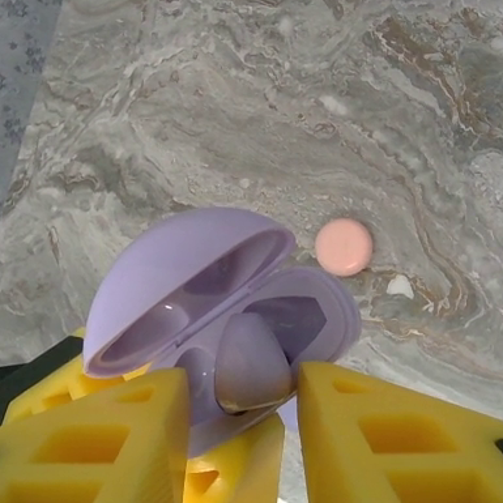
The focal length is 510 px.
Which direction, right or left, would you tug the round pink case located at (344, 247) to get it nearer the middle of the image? left
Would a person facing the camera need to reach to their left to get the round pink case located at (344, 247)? yes
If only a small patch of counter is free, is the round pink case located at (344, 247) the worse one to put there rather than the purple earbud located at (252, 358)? yes
